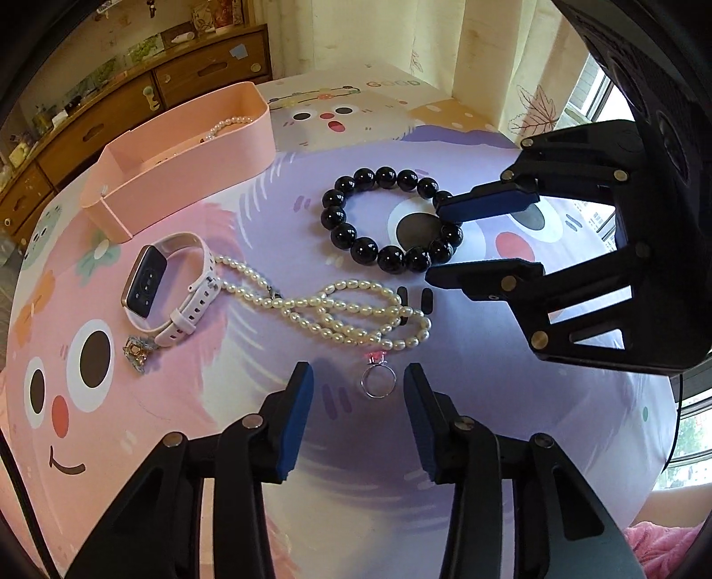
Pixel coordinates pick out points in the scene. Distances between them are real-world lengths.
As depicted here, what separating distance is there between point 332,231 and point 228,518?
5.68 inches

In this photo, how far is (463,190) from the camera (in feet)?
0.620

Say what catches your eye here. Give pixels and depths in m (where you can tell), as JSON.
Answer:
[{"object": "small gold charm", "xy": [136, 349], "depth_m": 0.117}, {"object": "small silver ring", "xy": [379, 379]}, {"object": "white smartwatch", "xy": [169, 284], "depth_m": 0.148}, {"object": "counter", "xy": [512, 401], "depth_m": 0.124}, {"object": "pink tray", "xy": [187, 165], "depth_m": 0.148}, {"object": "pearl necklace", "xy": [329, 311]}]

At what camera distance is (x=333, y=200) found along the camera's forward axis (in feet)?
0.532

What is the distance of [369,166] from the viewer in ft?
0.643

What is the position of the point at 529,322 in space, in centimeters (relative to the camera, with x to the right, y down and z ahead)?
(6.8, 0.8, 9.0)

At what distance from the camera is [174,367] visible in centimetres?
12.6

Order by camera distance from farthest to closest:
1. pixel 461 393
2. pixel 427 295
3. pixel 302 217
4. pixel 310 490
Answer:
1. pixel 302 217
2. pixel 427 295
3. pixel 461 393
4. pixel 310 490

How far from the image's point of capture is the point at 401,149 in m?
0.209

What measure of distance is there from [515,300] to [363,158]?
166mm

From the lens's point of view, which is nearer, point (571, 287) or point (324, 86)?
point (571, 287)

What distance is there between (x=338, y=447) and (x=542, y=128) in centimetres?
32.6

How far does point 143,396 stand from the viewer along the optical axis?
117 millimetres

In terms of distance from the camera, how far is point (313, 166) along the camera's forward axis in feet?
0.637

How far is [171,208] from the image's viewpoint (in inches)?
6.66

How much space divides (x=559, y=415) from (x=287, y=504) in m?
0.156

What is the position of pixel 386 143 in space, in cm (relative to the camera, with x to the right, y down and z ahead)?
(2.8, -14.0, 21.2)

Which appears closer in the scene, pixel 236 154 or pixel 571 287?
pixel 571 287
